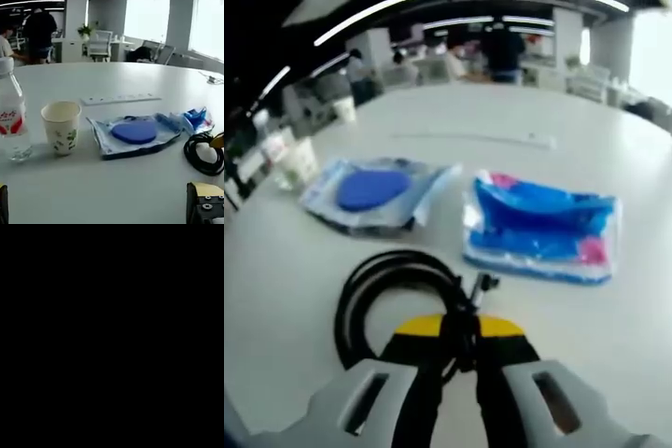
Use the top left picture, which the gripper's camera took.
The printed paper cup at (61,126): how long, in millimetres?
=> Around 99 mm long.
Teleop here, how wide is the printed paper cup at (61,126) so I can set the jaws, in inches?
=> About 2.2 in across.
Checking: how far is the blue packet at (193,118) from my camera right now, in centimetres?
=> Close to 38.9 cm.
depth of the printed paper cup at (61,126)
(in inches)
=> Roughly 9.9 in.
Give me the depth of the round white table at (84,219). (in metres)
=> Around 0.185 m.
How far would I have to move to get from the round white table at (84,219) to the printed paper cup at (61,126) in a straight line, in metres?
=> Best guess: 0.145 m.
